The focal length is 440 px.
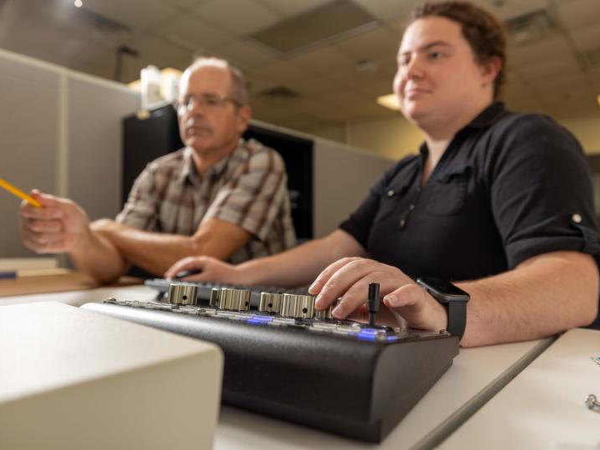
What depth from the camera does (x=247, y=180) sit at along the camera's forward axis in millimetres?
1150

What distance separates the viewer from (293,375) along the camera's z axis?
233 millimetres

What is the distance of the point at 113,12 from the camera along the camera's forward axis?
2966 mm

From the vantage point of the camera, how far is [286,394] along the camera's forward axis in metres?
0.24

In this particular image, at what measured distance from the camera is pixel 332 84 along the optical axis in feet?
14.9

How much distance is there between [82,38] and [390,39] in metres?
2.47

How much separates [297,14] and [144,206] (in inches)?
93.5

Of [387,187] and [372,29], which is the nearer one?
[387,187]

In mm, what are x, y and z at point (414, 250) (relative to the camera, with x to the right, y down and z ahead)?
(199, 44, 768)

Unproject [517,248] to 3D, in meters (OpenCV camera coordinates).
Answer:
(0.30, 0.03, 0.60)

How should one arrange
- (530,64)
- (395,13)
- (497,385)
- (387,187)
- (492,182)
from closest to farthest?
1. (497,385)
2. (492,182)
3. (387,187)
4. (395,13)
5. (530,64)

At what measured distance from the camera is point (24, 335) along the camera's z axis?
0.21 meters

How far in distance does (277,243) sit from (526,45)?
320 cm

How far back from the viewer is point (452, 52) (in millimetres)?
883

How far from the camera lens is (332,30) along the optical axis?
3.33 metres

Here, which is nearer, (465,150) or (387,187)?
(465,150)

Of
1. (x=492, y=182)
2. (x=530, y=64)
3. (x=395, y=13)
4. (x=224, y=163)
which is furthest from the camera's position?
(x=530, y=64)

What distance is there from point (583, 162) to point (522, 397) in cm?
50

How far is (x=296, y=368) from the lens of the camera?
0.23 meters

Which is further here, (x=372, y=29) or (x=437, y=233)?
(x=372, y=29)

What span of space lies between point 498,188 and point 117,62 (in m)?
3.53

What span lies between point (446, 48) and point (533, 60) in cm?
347

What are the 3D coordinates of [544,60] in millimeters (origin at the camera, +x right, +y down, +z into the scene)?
(2088, -1405, 3737)
